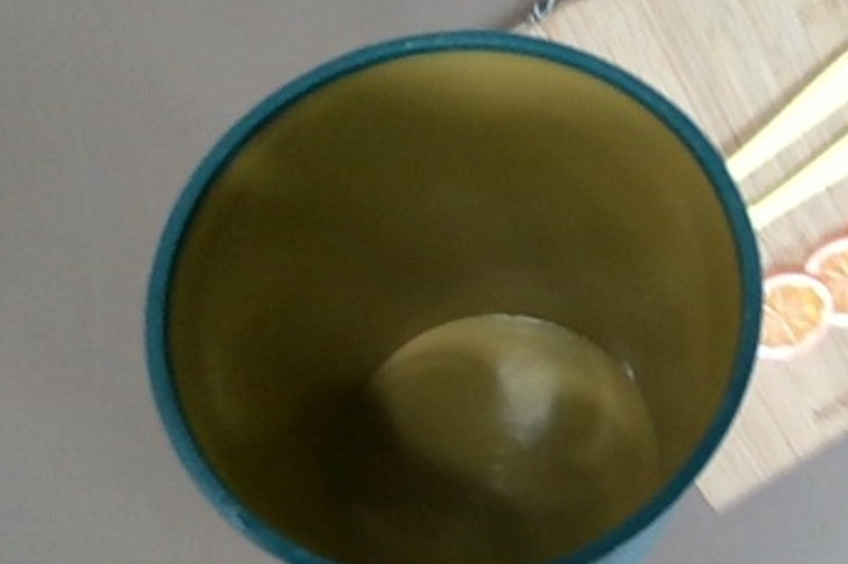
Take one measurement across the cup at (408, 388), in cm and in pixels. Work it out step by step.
Actual size ≈ 7.6 cm
Edges: (156, 258), (659, 518)
Size in pixels = √((659 - 156)² + (518 - 258)²) = 566 px
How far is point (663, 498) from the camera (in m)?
0.125
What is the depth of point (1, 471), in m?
0.524
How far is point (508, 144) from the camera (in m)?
0.155
